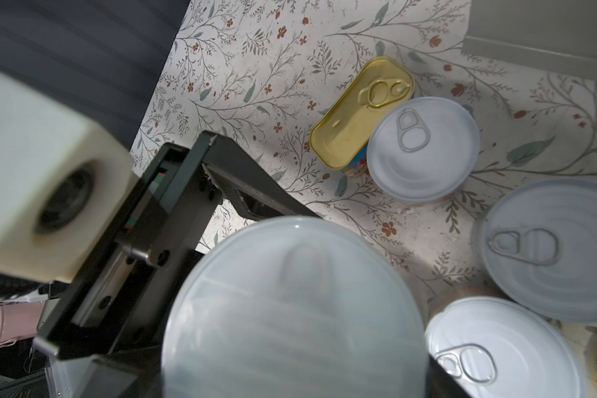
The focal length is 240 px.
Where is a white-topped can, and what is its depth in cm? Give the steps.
Position in the image: (425, 141)
Edge pixels: (387, 115), (461, 184)
Apparent span = sqrt((461 - 387)^2 + (184 - 115)^2) = 101 px
Real span: about 7.5 cm
Distance = focal length * real span / apparent span = 240 * 7.5 / 101 = 17.8 cm
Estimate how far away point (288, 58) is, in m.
0.333
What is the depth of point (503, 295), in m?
0.155
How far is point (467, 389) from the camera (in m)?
0.148
